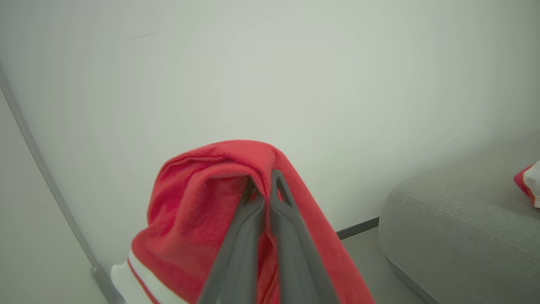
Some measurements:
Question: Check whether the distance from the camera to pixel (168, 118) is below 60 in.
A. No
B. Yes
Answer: B.

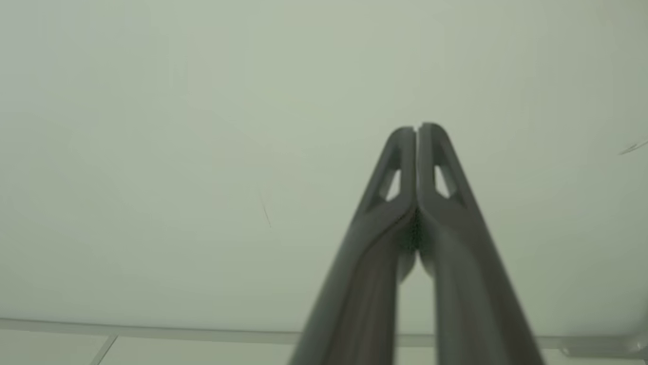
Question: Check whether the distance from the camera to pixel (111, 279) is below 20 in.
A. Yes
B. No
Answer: B.

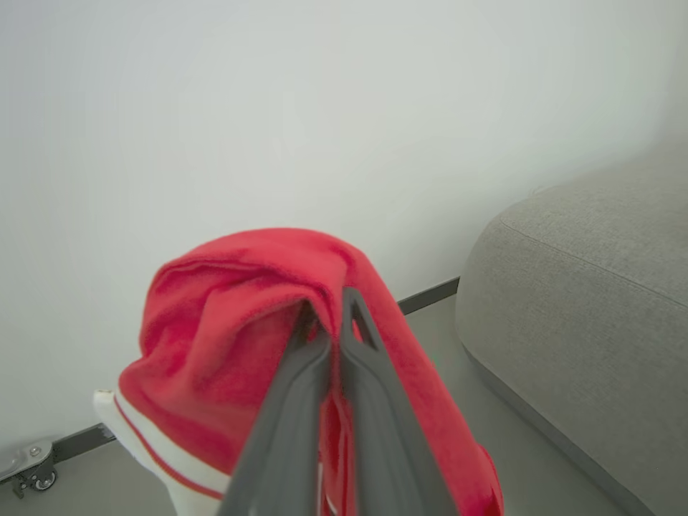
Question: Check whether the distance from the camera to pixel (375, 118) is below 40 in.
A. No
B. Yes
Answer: B.

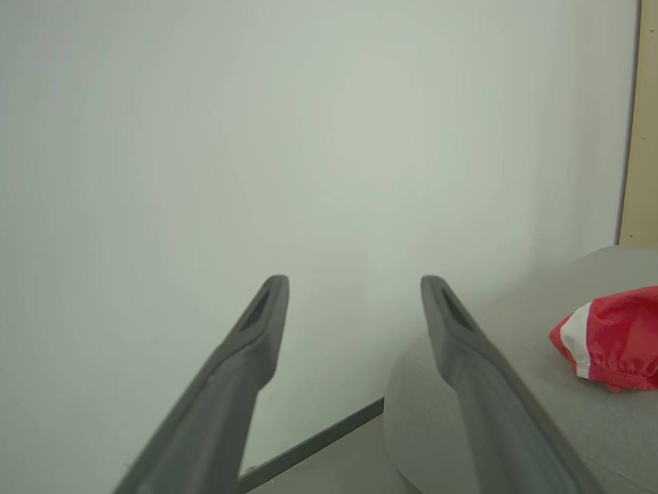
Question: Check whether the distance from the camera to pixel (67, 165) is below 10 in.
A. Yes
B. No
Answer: B.

